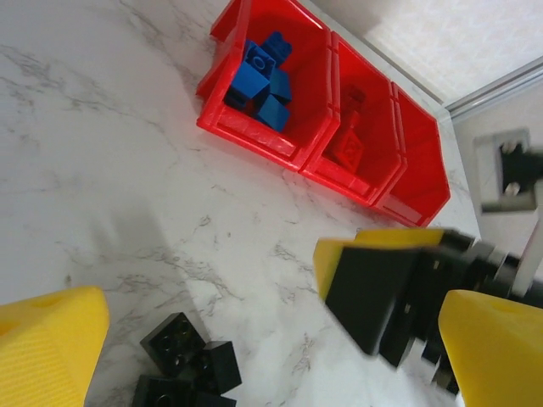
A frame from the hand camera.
### Fingertips to the blue lego at column 274, row 46: how far? Roughly is fine. Spell it out.
Thirty-five centimetres.

